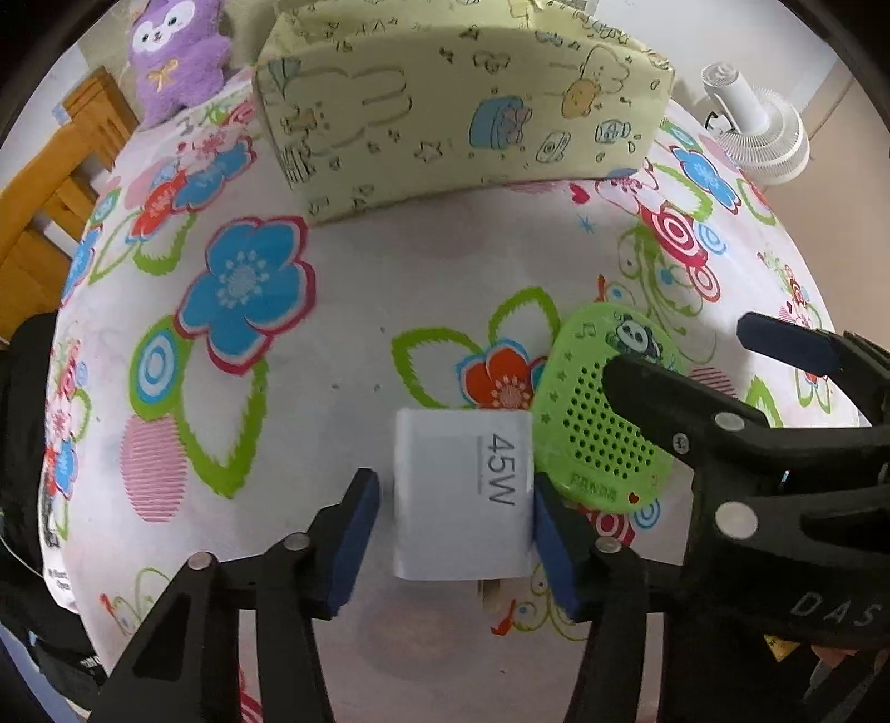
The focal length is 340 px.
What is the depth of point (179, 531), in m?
0.11
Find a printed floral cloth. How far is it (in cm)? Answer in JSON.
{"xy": [239, 357], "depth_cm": 13.5}
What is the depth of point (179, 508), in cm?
11.6
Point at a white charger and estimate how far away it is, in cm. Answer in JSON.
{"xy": [465, 470], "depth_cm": 10.3}
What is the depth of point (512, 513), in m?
0.10
